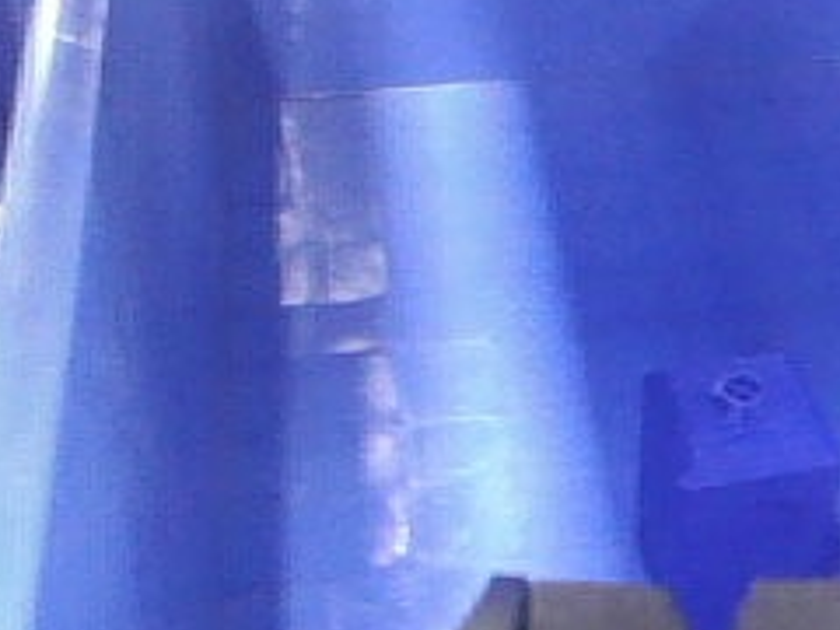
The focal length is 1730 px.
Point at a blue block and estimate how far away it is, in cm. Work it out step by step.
Location: (736, 449)
Edges: (643, 500), (839, 492)
Apparent size = sqrt((839 - 643)^2 + (500 - 492)^2) = 196 px
True size ≈ 5.6 cm
Distance from the camera = focal length * true size / apparent size = 1730 * 5.6 / 196 = 49.4 cm
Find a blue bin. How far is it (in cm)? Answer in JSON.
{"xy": [540, 36], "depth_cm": 69.1}
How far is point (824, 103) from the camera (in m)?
0.705
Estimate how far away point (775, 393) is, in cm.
47.0
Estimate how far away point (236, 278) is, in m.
0.590
